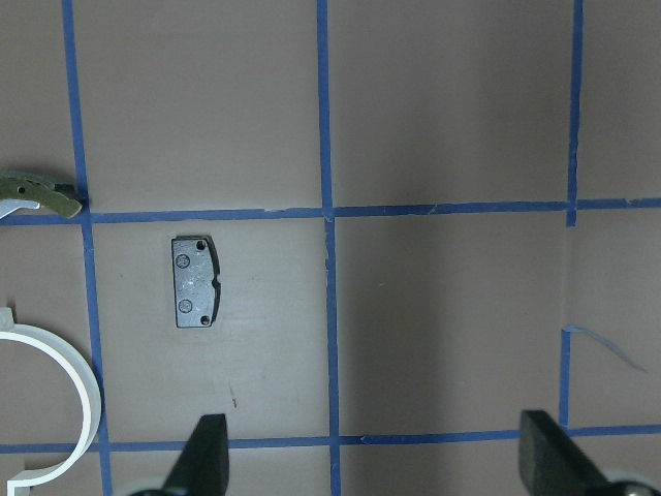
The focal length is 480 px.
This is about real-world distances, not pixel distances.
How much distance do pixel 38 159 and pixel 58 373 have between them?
21.6cm

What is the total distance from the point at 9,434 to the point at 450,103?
56.3cm

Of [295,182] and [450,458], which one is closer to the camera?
[295,182]

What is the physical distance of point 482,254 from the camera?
1.578 feet

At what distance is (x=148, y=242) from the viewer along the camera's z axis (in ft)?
1.554

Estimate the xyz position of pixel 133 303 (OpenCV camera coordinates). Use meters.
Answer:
(-0.203, 0.056, 0.481)

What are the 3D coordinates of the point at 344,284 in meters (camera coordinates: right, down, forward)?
(0.009, 0.038, 0.482)

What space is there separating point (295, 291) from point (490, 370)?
217 mm

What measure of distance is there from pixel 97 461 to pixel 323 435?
24.0 cm

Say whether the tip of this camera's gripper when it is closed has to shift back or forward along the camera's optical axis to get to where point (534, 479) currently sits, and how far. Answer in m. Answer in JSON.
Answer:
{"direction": "back", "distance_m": 0.026}

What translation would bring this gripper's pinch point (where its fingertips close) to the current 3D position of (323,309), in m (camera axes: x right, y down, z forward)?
(-0.023, 0.005, 0.324)

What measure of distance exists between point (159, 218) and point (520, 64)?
38.1 centimetres

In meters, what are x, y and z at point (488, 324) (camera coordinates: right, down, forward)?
(0.157, 0.080, 0.490)

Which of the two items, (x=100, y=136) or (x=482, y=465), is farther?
(x=482, y=465)

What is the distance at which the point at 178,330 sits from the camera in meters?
0.485

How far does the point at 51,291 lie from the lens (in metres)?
0.478

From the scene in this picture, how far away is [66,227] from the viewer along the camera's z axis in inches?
18.54

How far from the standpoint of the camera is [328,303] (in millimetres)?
484

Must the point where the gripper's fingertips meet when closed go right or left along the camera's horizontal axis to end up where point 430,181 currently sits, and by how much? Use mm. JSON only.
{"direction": "right", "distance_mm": 82}

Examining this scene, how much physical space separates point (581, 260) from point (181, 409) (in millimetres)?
438

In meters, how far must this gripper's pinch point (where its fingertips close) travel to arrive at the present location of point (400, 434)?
0.373

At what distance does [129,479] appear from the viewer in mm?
503

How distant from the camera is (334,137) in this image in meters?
0.464

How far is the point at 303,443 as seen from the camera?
0.501 m
